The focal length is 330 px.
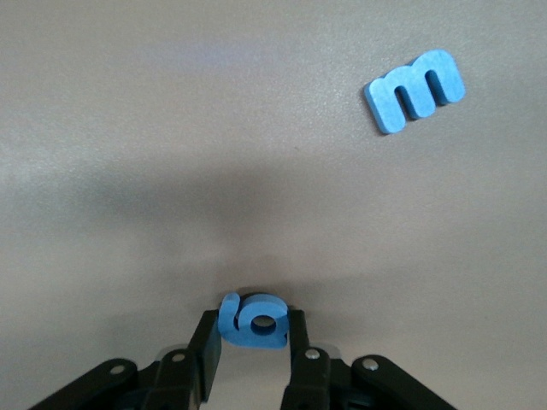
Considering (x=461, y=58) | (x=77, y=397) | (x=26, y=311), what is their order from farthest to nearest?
(x=26, y=311) → (x=461, y=58) → (x=77, y=397)

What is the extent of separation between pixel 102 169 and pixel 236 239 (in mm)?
68

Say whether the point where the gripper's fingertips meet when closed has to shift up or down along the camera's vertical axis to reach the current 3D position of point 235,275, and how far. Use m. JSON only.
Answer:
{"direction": "up", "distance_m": 0.027}

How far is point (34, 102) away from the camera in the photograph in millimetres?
142

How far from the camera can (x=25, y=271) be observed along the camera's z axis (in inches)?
6.17

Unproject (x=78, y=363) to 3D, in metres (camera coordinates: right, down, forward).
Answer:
(-0.100, 0.080, 0.166)

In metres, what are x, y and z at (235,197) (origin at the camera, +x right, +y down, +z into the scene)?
(-0.018, -0.004, 0.150)

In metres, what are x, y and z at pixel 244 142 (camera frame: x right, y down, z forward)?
(-0.014, -0.028, 0.146)

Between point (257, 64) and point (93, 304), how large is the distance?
5.38 inches

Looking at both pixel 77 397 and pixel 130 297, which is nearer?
pixel 77 397

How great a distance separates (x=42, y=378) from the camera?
16.8 centimetres

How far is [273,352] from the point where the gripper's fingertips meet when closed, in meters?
0.017

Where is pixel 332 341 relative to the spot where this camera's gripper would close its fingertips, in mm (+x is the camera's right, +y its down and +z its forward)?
(39, 8, 1)

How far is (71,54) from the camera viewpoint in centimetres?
13.8

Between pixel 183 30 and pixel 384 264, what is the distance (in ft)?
0.450

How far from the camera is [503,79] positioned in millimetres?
142

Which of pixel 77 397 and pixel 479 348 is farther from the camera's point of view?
pixel 479 348

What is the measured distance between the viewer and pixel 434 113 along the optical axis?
0.145 meters

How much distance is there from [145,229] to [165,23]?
0.090 m

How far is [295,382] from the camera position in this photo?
0.313ft

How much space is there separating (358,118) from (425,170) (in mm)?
39

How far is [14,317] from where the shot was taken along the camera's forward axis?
161 mm

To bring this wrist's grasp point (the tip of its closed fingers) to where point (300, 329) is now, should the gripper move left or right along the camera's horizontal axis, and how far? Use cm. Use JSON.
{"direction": "right", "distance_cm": 2.1}

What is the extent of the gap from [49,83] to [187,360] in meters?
0.128

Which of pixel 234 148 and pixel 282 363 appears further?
pixel 282 363

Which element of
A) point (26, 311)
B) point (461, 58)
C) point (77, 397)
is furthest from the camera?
point (26, 311)

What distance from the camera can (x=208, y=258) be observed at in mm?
156
